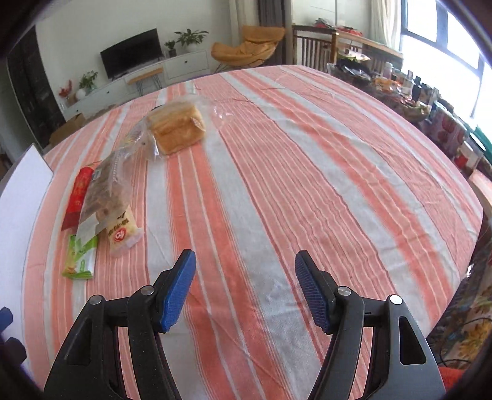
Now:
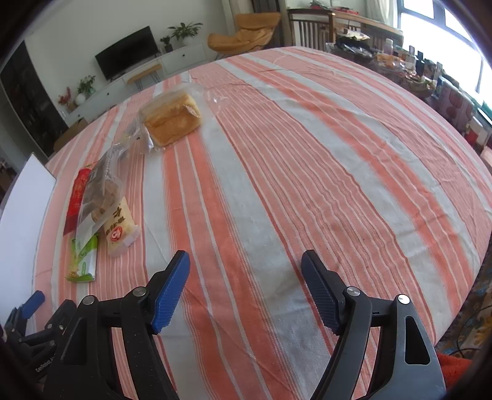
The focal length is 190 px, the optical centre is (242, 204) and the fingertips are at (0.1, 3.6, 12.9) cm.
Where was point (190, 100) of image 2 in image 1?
[197, 113]
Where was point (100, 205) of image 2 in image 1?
[104, 205]
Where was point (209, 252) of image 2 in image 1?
[210, 257]
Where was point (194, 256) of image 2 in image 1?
[196, 258]
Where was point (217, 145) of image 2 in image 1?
[219, 159]
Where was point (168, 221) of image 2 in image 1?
[170, 226]
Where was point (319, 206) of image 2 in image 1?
[310, 222]
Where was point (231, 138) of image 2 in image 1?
[232, 153]
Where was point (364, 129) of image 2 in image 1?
[356, 153]
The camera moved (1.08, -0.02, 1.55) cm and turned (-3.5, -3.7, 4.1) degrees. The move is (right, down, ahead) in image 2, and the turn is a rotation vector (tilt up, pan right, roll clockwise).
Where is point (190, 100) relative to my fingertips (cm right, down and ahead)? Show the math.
In image 1: (197, 113)
Lens distortion: too large to triangulate
Estimated depth: about 20.2 cm
Right of the camera: about -6.4 cm
Down from the camera: about -12.7 cm
From the fingertips = (right, down, depth) - fingertips = (-6.4, -12.7, 20.2) - (0.1, 3.6, 12.9) = (-6.5, -16.3, 7.3) cm
Between the fingers? no
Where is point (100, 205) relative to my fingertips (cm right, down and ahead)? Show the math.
In image 1: (104, 205)
Lens distortion: too large to triangulate
Estimated depth: about 14.0 cm
Right of the camera: about -13.2 cm
Down from the camera: about 0.1 cm
From the fingertips = (right, down, depth) - fingertips = (-13.2, 0.1, 14.0) - (0.1, 3.6, 12.9) = (-13.3, -3.5, 1.1) cm
Between the fingers? no
